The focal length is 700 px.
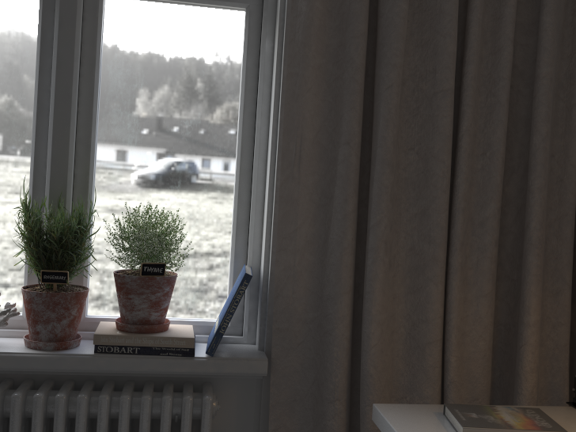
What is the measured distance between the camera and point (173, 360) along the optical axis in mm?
1678

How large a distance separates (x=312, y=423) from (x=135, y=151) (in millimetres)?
830

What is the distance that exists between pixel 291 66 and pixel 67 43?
57 cm

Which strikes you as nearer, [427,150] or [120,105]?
[427,150]

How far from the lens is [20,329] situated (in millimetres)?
1806

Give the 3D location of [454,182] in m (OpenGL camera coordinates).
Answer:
(0.41, 0.08, -1.71)

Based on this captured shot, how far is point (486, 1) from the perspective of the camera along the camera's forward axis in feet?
5.74

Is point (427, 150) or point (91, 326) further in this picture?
point (91, 326)

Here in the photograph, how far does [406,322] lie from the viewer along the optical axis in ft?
5.64

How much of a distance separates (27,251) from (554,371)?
1313 millimetres

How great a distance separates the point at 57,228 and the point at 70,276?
128 mm

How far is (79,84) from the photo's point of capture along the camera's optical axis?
180cm

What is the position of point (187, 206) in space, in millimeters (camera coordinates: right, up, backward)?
(-266, 24, -1877)

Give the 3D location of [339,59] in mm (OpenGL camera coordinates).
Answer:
(125, 377, -1685)

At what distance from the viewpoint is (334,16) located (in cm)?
170

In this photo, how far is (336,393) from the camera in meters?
1.68

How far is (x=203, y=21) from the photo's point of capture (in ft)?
6.11

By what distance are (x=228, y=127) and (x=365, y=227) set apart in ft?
1.51

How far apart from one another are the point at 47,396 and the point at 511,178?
49.4 inches

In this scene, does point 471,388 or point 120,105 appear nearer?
point 471,388

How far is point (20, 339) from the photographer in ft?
5.82
